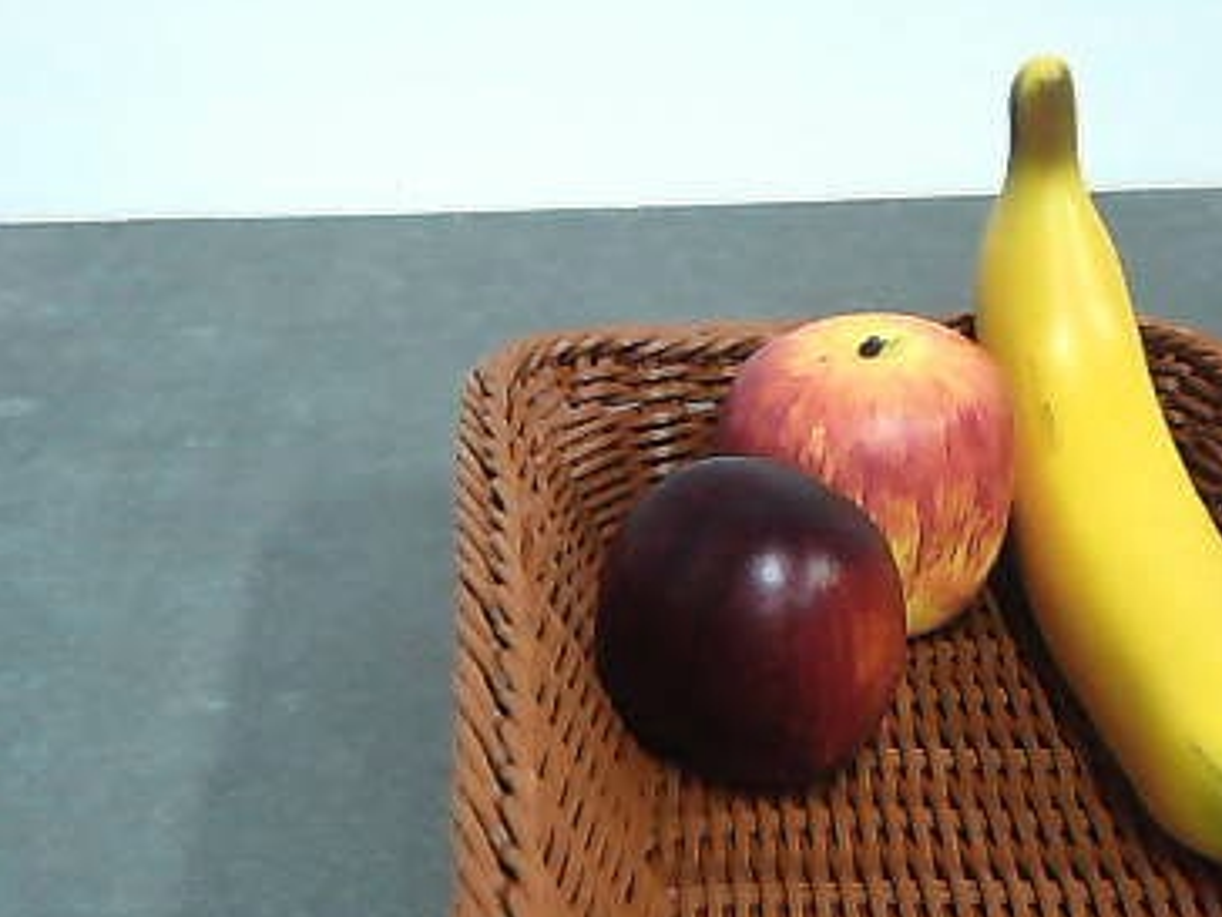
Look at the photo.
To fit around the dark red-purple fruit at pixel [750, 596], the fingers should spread 0.06 metres.
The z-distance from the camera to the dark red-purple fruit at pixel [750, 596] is 0.29 metres.
